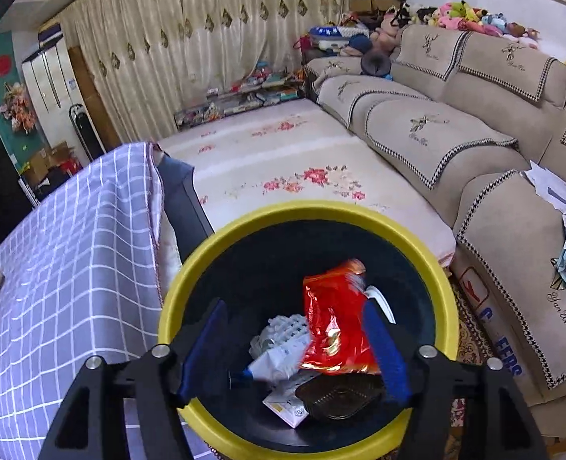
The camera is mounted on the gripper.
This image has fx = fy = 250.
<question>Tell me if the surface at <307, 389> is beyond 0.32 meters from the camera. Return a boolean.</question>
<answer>False</answer>
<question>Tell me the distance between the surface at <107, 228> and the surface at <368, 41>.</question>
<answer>2.16 meters.</answer>
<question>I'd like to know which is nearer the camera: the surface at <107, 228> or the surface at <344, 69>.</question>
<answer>The surface at <107, 228>.</answer>
